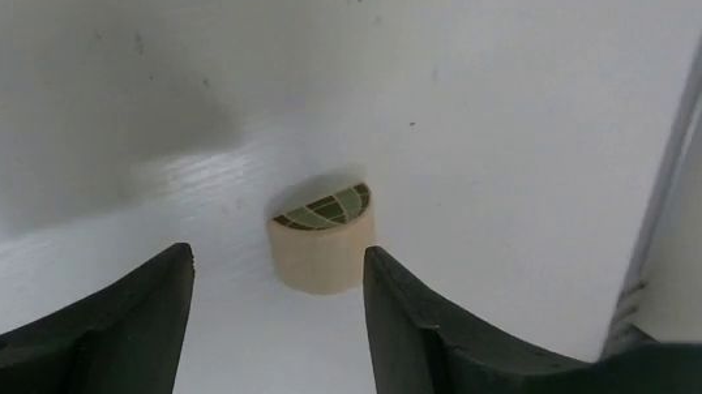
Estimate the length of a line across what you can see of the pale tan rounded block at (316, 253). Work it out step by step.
Real size ≈ 4.0 cm
Edge pixels: (274, 263), (374, 241)
Size in pixels = √((374 - 274)² + (263 - 241)²) = 102 px
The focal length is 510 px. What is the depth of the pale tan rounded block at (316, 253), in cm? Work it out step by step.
Depth = focal length × real size / size in pixels = 510 × 4.0 / 102 = 20.0 cm
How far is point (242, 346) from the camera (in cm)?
21.2
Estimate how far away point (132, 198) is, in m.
0.16
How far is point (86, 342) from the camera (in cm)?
7.9
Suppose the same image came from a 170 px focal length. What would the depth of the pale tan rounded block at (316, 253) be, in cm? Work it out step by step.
Depth = focal length × real size / size in pixels = 170 × 4.0 / 102 = 6.7 cm
